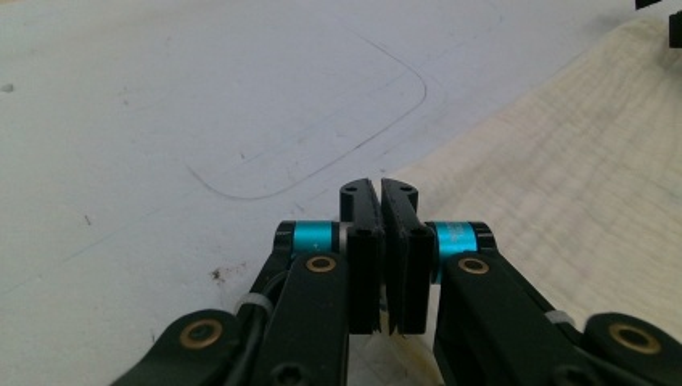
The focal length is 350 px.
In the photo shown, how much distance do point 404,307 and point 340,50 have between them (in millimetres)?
187

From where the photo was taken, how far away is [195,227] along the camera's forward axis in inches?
5.33

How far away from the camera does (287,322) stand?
55 millimetres

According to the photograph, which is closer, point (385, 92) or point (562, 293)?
point (562, 293)

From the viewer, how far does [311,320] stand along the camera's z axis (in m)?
0.056

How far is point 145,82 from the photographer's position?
186 mm

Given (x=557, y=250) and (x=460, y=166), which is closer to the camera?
(x=557, y=250)

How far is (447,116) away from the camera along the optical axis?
0.638ft

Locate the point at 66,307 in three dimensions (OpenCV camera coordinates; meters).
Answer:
(-0.089, 0.038, 0.112)

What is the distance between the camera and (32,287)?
11.5 centimetres

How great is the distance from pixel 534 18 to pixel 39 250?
1.185 ft

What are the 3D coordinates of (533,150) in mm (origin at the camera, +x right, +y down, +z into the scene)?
(103, -22, 184)

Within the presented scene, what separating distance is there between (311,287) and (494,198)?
0.407 feet

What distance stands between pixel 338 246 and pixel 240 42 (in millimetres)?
184

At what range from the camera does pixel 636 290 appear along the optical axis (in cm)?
13.8

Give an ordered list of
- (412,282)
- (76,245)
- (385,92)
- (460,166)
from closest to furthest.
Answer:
(412,282), (76,245), (460,166), (385,92)

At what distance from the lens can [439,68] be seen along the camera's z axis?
224 millimetres
